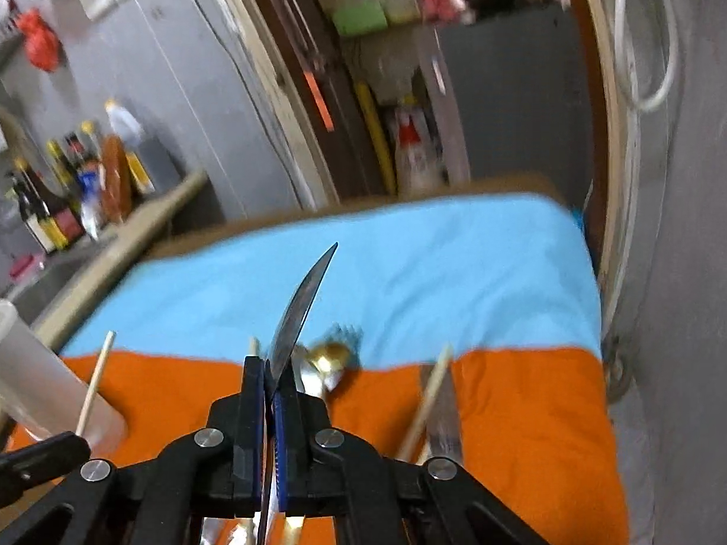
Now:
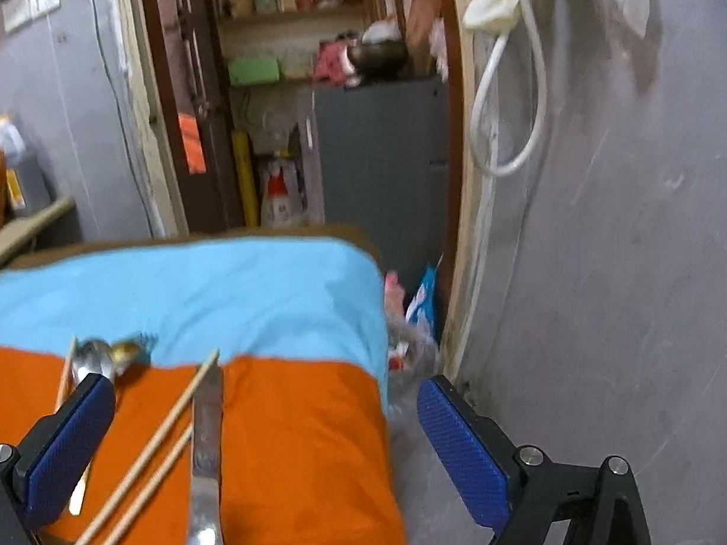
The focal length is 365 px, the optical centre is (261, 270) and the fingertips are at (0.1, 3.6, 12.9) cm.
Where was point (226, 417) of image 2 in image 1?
[467, 430]
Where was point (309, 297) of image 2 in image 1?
[531, 269]
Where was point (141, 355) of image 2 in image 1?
[350, 358]
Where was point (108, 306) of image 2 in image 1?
[284, 296]
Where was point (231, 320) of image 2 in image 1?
[450, 305]
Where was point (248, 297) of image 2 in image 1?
[463, 275]
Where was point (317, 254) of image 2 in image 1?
[523, 213]
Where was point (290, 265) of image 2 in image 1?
[499, 230]
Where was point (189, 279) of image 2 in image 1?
[383, 256]
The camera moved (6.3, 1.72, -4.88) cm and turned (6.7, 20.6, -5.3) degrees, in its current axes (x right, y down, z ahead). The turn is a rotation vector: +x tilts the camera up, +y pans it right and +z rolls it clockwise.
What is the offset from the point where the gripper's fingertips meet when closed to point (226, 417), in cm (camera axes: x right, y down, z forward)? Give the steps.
Match in image 1: (467, 430)
Lens distortion: too large to triangulate
Depth by eye ≈ 22.3 cm
Right of the camera ≈ -2.3 cm
Down from the camera ≈ 9.5 cm
From the fingertips = (right, down, depth) - fingertips = (-2.3, 9.5, 22.3) - (0.1, 3.6, 12.9) = (-2.4, 5.9, 9.4) cm
Between the fingers? no
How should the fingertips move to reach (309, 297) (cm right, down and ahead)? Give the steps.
Match in image 1: (531, 269)
Lens distortion: too large to triangulate
Depth by eye ≈ 30.0 cm
Right of the camera = (x - centre x) × depth / focal length = (309 - 261) × 30.0 / 365 = 3.9 cm
Down from the camera = (y - centre y) × depth / focal length = (297 - 270) × 30.0 / 365 = 2.2 cm
From the fingertips = (right, down, depth) - fingertips = (3.9, 2.2, 30.0) - (0.1, 3.6, 12.9) = (3.8, -1.4, 17.1) cm
Between the fingers? no
